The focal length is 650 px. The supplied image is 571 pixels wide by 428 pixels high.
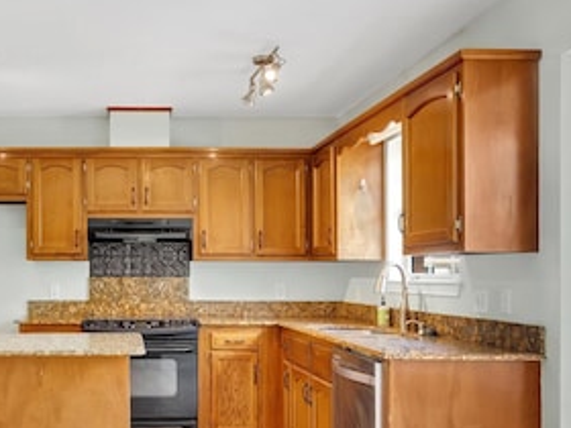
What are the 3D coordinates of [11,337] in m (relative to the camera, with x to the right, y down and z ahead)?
(-1.34, 0.60, 2.98)

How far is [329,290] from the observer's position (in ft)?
17.5

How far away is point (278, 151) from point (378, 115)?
136 cm

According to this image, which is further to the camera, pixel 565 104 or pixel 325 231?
pixel 325 231

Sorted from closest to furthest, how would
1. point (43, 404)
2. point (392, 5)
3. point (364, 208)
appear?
1. point (43, 404)
2. point (392, 5)
3. point (364, 208)

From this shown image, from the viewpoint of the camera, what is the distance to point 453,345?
3182mm

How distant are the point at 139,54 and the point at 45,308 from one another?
2208 millimetres

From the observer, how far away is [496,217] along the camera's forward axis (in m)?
2.88

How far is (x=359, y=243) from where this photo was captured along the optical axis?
444 cm

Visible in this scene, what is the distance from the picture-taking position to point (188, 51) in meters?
3.70

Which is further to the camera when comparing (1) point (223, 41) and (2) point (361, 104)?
(2) point (361, 104)

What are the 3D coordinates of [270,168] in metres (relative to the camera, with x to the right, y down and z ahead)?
(-0.14, -0.33, 5.04)

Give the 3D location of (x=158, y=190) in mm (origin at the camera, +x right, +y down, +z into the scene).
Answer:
(-952, -175, 4798)

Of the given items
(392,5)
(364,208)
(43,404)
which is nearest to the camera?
(43,404)

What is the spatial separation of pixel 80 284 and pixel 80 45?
2.07 metres

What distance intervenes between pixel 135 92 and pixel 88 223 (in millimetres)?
1022

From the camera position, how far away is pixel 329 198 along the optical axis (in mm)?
4666

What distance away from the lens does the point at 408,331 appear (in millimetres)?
3845

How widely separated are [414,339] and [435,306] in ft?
1.26

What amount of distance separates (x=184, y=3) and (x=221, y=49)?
0.67m

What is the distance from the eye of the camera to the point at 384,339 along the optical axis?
11.2 feet

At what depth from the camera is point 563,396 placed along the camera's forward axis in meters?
2.72

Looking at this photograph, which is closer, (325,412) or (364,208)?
(325,412)
